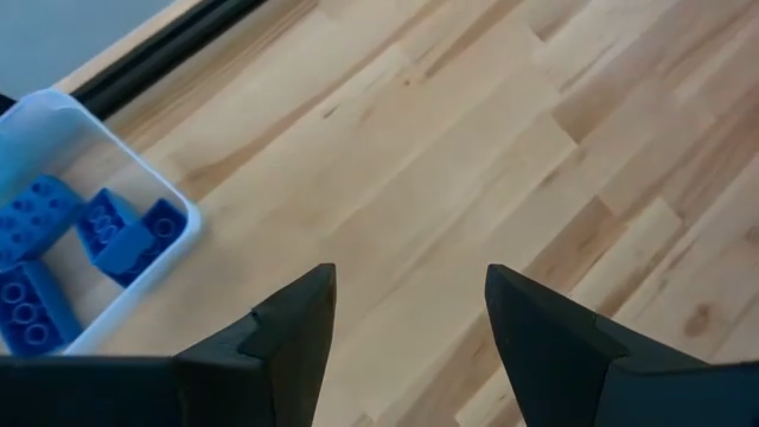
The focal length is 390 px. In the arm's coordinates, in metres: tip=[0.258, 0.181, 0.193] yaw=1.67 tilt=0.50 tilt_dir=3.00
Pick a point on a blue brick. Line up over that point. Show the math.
Blue brick: at (40, 326)
Where the gripper would land: (362, 274)
Offset right in the image ≈ -0.221 m
Offset up in the image ≈ -0.034 m
Image right, in the arm's axes = (cos(yaw), sin(yaw)) = (cos(1.67), sin(1.67)) = (-0.099, 0.995)
Image up, in the arm's axes = (-sin(yaw), cos(yaw)) = (-0.995, -0.099)
Move = offset right × image right + offset up × image up = -0.221 × (-0.099, 0.995) + (-0.034) × (-0.995, -0.099) = (0.056, -0.217) m
Target = tip + move = (0.258, 0.181) + (0.056, -0.217) = (0.314, -0.036) m
Distance to move = √(0.056² + (-0.217)²) = 0.224 m
Lined up before the move (within 0.02 m)? 0.224 ≥ 0.02, so no
